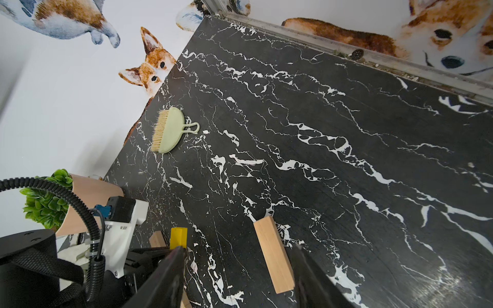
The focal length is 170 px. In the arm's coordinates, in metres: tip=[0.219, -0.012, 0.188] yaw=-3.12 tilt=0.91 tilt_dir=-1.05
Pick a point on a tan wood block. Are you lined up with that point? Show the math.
Tan wood block: pixel (280, 267)
Spot straight below the gripper: (307, 230)
Gap right in the picture ≈ -0.036 m
Gap up in the picture ≈ -0.045 m
Picture right, in the arm's axes = (cos(yaw), sin(yaw)) = (cos(-3.12), sin(-3.12)) = (-1.000, -0.022)
Picture up, in the arm's axes = (-sin(yaw), cos(yaw)) = (0.022, -1.000)
Move = gap right × picture right + gap up × picture up = -0.036 × (-1.000, -0.022) + (-0.045) × (0.022, -1.000) = (0.035, 0.046) m
Goal = tip + move = (0.219, -0.012) + (0.035, 0.046) = (0.254, 0.034) m
Length of the move = √(0.035² + 0.046²) = 0.058 m
Lined up (within 0.02 m)? 0.058 ≥ 0.02, so no
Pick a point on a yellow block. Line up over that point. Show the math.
Yellow block: pixel (178, 232)
Spot straight below the gripper: (307, 230)
Gap right in the picture ≈ -0.194 m
Gap up in the picture ≈ -0.009 m
Picture right, in the arm's axes = (cos(yaw), sin(yaw)) = (cos(-3.12), sin(-3.12)) = (-1.000, -0.022)
Picture up, in the arm's axes = (-sin(yaw), cos(yaw)) = (0.022, -1.000)
Move = gap right × picture right + gap up × picture up = -0.194 × (-1.000, -0.022) + (-0.009) × (0.022, -1.000) = (0.194, 0.013) m
Goal = tip + move = (0.219, -0.012) + (0.194, 0.013) = (0.413, 0.001) m
Length of the move = √(0.194² + 0.013²) = 0.194 m
Already lined up (within 0.02 m)? 0.194 ≥ 0.02, so no
